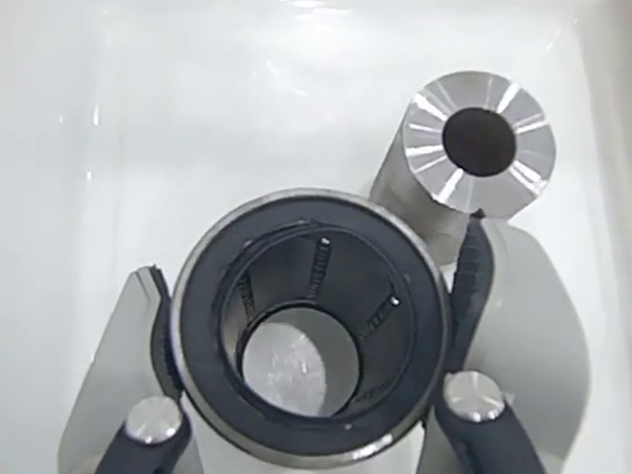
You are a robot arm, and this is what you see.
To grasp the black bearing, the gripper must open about 49 mm.
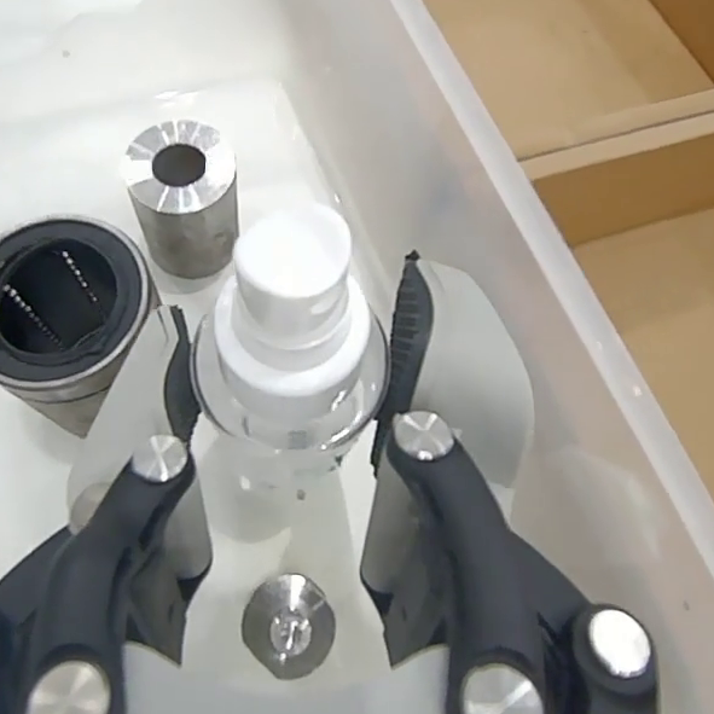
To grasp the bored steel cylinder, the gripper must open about 33 mm.
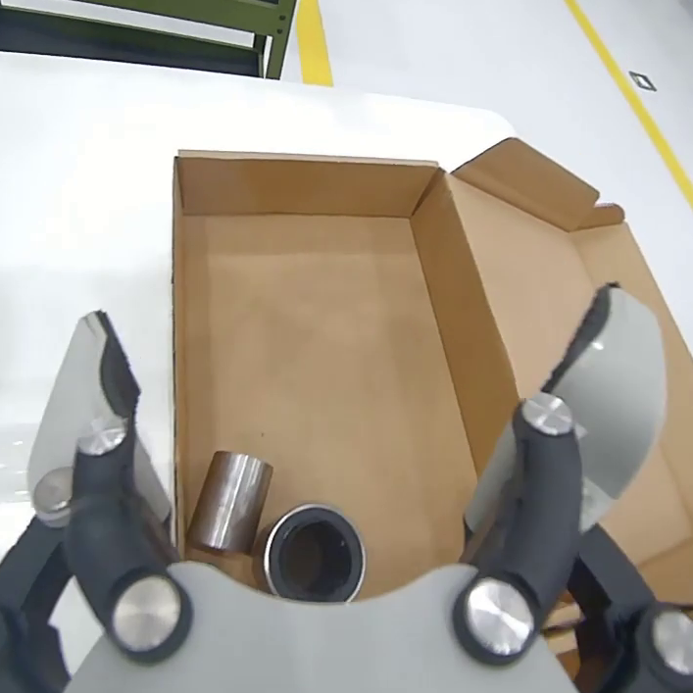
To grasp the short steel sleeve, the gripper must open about 35 mm.
